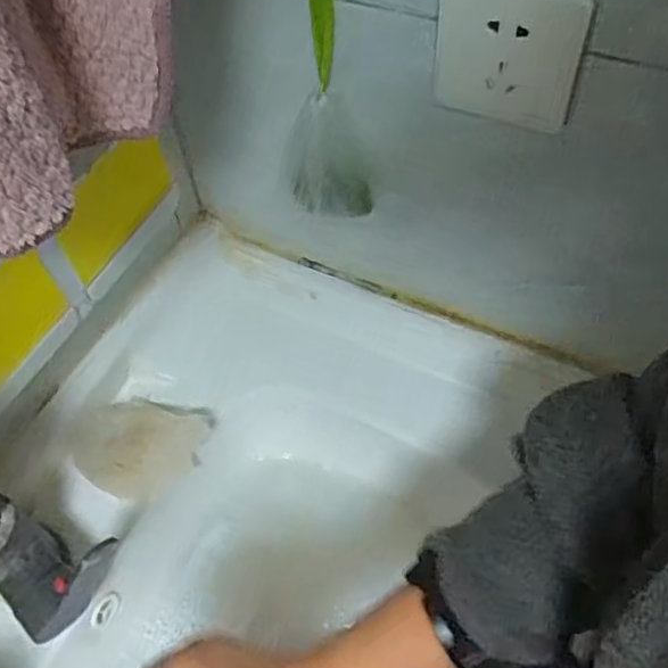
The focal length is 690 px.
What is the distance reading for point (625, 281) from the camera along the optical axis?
531 millimetres

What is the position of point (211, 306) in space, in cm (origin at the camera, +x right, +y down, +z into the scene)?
(-12.7, -2.8, 70.7)

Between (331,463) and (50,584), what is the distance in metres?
0.268

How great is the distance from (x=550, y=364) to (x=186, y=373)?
0.343 m

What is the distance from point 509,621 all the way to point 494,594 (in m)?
0.015

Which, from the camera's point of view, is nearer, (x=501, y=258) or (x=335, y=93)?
(x=335, y=93)

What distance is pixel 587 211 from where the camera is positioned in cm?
48.5

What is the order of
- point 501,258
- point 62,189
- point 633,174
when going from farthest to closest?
1. point 501,258
2. point 633,174
3. point 62,189

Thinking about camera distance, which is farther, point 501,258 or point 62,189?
point 501,258

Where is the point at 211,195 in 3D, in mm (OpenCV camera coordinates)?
(-126, -142, 696)

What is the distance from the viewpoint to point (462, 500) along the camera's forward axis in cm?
60.8

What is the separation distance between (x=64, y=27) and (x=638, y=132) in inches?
12.60

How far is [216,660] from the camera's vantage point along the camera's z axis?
1.235ft

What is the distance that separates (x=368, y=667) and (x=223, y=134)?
18.58 inches

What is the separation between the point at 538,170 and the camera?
464 mm

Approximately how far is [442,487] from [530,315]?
170mm

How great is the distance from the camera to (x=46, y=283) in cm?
47.6

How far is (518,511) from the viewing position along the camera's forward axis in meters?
0.361

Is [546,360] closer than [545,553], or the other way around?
[545,553]

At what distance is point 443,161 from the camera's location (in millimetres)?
500

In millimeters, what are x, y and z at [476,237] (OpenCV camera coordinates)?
(117, -80, 565)

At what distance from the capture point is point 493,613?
0.359m

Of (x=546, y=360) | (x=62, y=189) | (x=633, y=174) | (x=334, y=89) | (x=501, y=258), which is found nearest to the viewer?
(x=62, y=189)
